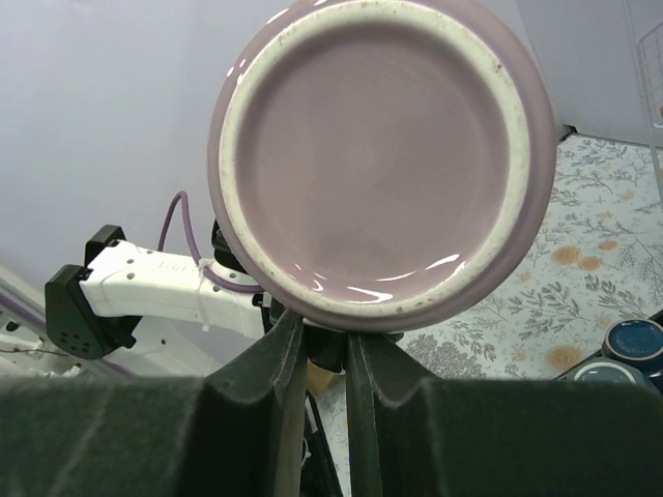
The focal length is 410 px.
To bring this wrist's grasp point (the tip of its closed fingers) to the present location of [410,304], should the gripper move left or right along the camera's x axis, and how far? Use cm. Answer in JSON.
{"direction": "right", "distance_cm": 2.0}

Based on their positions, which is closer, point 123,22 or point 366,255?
point 366,255

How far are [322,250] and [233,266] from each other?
257 millimetres

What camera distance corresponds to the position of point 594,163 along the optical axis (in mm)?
722

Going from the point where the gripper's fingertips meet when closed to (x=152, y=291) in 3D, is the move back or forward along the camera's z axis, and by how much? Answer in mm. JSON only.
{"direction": "forward", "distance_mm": 227}

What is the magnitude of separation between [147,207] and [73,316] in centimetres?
35.6

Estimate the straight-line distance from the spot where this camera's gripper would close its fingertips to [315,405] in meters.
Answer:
0.572

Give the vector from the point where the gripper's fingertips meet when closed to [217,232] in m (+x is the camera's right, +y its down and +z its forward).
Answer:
(-0.089, -0.035, 0.172)

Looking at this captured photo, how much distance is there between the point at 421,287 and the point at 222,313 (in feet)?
1.005

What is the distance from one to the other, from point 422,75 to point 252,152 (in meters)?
0.042

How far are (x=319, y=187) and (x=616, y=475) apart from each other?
8.0 cm

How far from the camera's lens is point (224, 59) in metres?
0.659

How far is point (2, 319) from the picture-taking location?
0.675 meters

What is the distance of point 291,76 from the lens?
0.091 m

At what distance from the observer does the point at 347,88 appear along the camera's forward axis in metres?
0.092

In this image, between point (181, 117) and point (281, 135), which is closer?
point (281, 135)

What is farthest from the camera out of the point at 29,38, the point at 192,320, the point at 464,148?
the point at 29,38

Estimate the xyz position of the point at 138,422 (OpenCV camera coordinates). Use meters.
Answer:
(-0.015, 0.013, 0.032)

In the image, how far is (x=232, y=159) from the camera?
0.095 meters

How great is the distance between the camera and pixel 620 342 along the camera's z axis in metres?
0.395

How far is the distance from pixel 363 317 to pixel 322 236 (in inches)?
0.87

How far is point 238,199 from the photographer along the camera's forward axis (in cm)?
9.7

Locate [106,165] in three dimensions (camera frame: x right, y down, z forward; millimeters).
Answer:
(-374, -146, 669)

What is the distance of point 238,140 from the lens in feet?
0.309

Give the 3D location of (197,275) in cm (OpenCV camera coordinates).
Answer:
(-12.4, 2.1, 37.5)

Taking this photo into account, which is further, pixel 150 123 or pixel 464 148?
pixel 150 123

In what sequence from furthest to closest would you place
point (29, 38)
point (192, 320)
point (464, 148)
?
point (29, 38) → point (192, 320) → point (464, 148)
